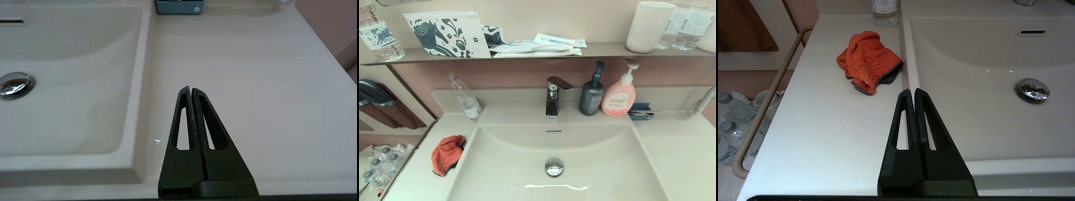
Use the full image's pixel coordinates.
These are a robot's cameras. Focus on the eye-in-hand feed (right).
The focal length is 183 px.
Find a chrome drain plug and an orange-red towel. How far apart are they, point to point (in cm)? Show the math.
Chrome drain plug: at (1032, 89), depth: about 41.6 cm
Orange-red towel: at (868, 61), depth: about 32.8 cm
Gap across the image: about 36.3 cm
Depth gap = 41.6 - 32.8 = 8.8 cm
Distance = sqrt(gap across the image^2 + depth gap^2) = sqrt(36.3^2 + 8.8^2) = 37.4 cm
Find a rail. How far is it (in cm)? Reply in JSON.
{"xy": [765, 103], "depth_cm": 36.5}
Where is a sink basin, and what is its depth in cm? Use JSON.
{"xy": [983, 122], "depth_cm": 36.2}
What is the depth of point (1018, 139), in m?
0.34
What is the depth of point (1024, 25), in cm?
41.7
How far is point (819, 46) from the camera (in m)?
0.42
